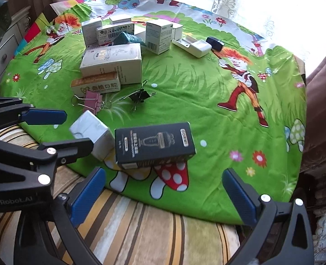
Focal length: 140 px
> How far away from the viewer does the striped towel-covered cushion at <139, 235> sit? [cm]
10.5 cm.
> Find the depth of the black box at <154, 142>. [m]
0.141 m.
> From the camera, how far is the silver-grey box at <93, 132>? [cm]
13.2 cm.
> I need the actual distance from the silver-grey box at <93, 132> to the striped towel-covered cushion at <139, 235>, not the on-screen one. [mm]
113 mm.
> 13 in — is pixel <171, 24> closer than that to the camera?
Yes.
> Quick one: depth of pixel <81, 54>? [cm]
24.9 cm.
